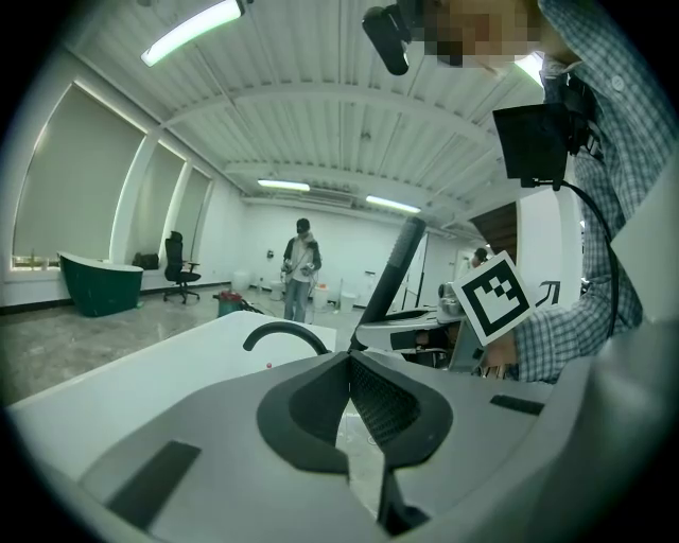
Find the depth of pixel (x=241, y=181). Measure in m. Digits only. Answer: 3.51
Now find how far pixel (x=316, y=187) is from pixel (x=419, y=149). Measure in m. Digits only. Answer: 2.55
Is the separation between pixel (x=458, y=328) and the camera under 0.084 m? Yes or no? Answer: No.
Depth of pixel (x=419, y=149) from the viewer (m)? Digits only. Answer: 1.91
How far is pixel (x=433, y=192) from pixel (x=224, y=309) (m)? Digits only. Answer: 4.19
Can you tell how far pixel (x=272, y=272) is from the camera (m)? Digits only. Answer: 4.35
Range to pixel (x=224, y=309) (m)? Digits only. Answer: 1.82
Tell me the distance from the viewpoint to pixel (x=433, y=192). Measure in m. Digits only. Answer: 2.89
